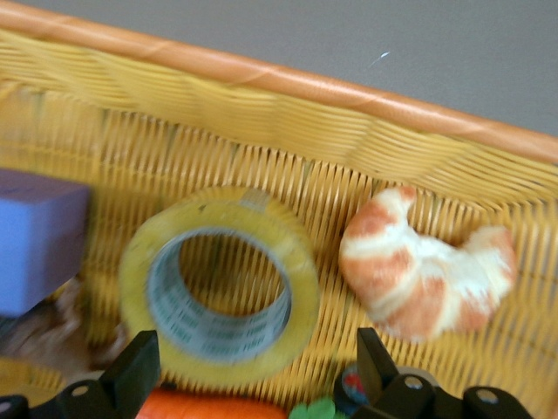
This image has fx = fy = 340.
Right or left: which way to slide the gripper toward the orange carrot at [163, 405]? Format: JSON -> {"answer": "left"}
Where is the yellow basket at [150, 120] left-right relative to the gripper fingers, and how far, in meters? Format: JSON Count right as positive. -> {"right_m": -0.070}
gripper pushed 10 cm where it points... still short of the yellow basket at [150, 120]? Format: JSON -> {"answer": false}
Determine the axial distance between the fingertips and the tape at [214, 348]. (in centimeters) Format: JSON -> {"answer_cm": 2.9}
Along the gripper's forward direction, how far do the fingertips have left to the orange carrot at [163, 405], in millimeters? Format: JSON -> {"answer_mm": 64}
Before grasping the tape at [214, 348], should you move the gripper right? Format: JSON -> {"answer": false}
